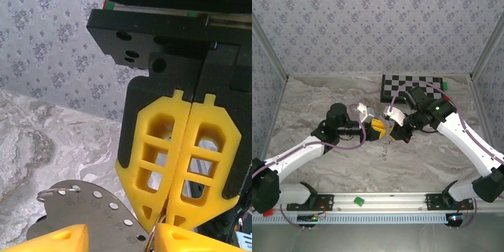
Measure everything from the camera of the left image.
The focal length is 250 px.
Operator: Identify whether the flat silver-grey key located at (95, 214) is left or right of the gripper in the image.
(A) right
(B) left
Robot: (B) left
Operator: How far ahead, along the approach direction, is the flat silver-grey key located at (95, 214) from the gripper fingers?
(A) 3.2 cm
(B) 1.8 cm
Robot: (B) 1.8 cm
